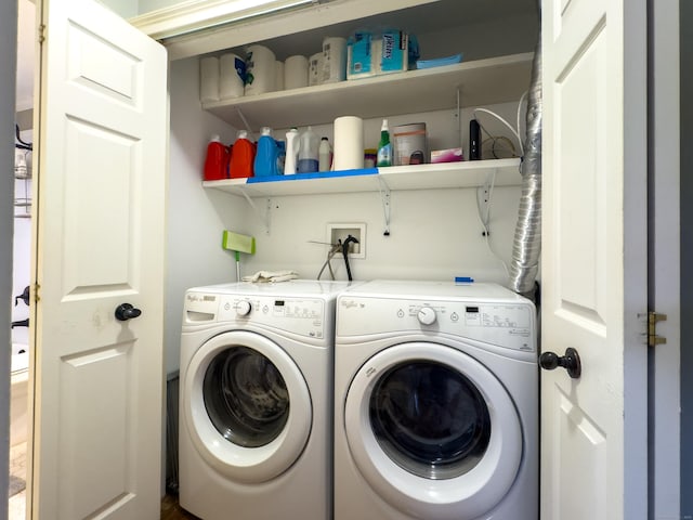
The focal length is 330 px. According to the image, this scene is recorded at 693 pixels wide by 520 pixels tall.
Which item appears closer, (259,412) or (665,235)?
(665,235)

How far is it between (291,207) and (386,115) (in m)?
0.76

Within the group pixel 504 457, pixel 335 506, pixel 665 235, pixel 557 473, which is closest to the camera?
pixel 665 235

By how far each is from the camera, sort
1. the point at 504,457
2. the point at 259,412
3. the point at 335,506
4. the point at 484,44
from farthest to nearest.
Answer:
the point at 484,44 > the point at 259,412 > the point at 335,506 > the point at 504,457

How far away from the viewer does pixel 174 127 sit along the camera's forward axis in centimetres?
158

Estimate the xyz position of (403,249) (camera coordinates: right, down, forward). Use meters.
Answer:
(0.32, -0.06, 1.82)

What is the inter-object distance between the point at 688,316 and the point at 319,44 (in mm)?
1978

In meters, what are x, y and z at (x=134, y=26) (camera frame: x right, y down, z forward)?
(-0.82, -0.91, 1.27)

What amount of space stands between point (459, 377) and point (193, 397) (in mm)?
990

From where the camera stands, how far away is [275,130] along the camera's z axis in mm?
2041

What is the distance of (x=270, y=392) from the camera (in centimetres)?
133

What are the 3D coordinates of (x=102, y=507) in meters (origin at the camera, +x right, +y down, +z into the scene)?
(-0.82, 0.83, 1.09)

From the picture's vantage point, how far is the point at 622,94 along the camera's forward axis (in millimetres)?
497

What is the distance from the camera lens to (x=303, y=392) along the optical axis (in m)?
1.12

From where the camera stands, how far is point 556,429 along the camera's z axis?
79 cm

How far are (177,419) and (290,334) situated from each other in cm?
89

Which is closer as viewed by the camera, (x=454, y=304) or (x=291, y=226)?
(x=454, y=304)

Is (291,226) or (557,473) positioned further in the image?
(291,226)

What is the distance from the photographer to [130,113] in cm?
115

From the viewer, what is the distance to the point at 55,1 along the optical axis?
950 mm

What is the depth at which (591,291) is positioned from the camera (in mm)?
618

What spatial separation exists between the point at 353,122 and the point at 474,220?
79 centimetres

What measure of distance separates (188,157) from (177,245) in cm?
46
